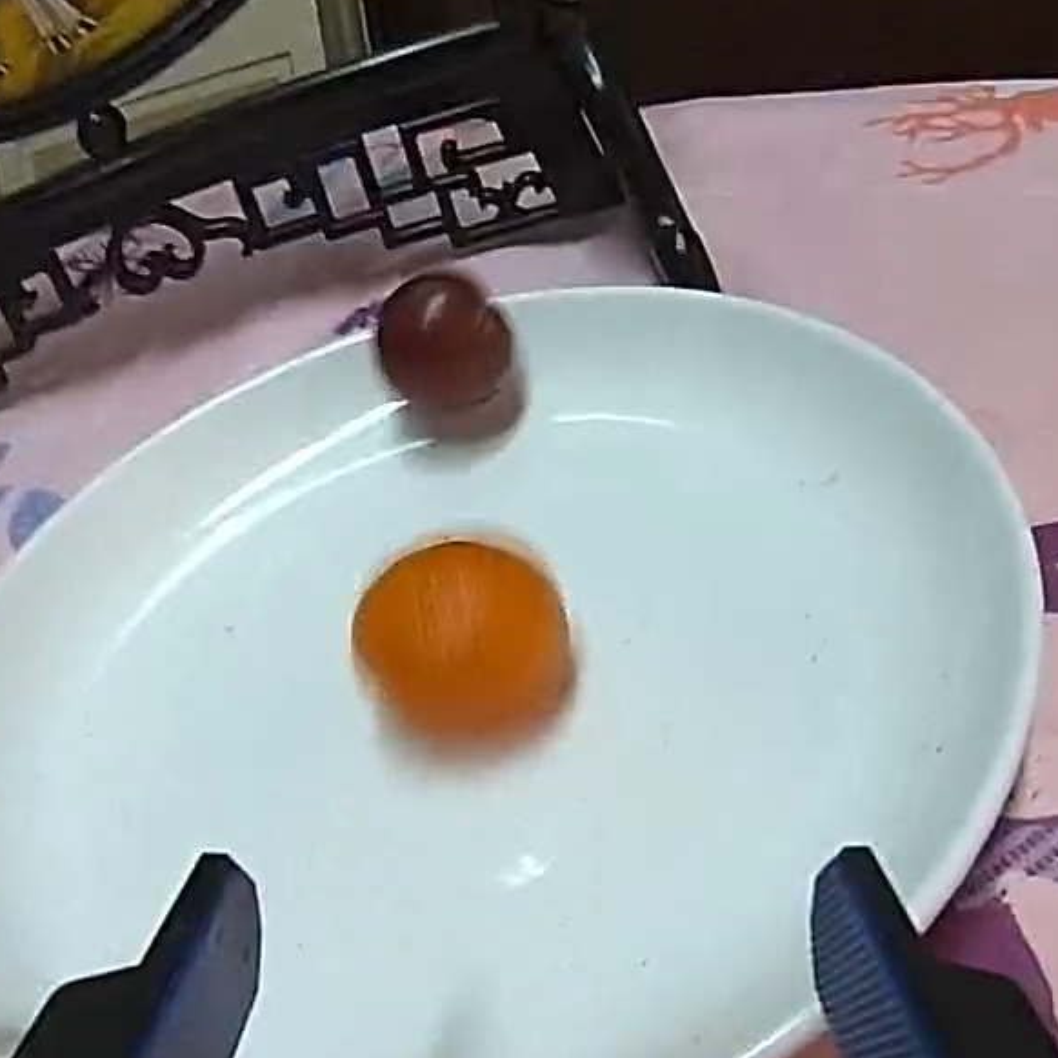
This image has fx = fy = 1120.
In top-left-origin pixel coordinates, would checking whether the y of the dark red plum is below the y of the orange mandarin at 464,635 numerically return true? yes
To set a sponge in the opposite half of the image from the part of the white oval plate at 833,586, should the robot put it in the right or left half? left
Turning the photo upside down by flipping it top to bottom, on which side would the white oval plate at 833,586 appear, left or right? right
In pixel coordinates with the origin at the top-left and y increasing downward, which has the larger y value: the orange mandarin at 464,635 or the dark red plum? the orange mandarin
